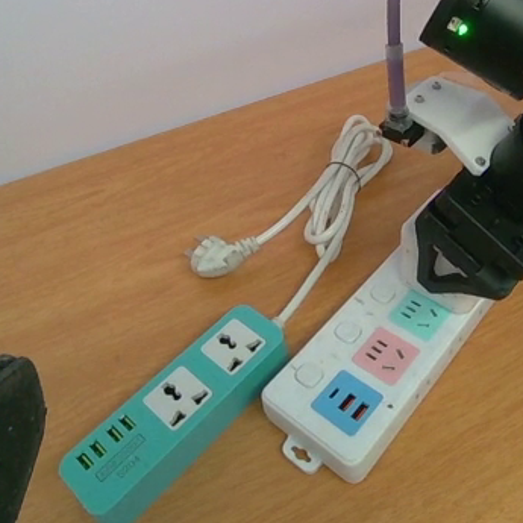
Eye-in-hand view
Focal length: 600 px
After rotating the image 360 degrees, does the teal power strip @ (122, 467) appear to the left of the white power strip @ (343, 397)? yes
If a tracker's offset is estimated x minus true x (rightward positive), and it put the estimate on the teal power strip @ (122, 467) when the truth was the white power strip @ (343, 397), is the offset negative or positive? negative
